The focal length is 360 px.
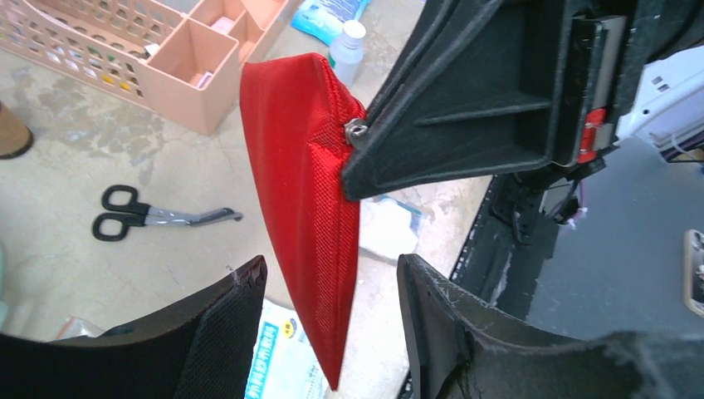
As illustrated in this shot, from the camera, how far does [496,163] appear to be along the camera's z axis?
5.39 inches

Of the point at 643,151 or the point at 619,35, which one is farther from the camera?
the point at 643,151

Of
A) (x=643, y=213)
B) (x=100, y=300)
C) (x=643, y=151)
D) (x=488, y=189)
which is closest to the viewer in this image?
(x=100, y=300)

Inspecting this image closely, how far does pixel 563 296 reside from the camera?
1.614 feet

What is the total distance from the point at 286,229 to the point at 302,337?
0.246 metres

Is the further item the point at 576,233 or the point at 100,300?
the point at 576,233

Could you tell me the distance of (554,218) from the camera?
54.0cm

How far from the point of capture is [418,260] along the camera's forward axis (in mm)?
142

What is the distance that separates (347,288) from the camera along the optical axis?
0.144 m

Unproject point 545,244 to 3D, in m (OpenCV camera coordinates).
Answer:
(0.273, 0.061, 0.516)

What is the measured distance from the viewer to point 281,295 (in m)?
0.393

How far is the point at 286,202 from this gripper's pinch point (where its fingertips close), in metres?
0.035

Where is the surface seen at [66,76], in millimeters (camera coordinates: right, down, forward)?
(-346, -151, 420)

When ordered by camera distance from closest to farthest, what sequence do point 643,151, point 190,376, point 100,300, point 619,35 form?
point 190,376, point 619,35, point 100,300, point 643,151

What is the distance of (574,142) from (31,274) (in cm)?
45.0

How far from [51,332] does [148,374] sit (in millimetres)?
365

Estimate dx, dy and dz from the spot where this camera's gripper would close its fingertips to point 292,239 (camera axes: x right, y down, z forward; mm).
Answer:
(-20, -9, 7)

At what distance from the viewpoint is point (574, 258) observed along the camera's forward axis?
524 millimetres

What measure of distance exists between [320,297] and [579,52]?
0.414 ft

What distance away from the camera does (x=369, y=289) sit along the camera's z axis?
1.395 feet

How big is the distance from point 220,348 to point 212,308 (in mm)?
13

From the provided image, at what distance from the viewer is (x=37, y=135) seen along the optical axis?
38.6cm

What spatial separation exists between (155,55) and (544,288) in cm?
55.4

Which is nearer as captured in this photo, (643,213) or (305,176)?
(305,176)

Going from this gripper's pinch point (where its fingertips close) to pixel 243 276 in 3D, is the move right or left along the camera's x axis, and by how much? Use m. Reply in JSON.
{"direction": "left", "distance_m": 0.030}

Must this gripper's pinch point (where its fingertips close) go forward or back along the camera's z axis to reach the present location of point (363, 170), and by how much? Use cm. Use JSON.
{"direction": "back", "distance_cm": 2.0}

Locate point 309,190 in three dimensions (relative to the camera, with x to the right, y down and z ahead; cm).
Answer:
(-1.8, -0.5, 13.6)
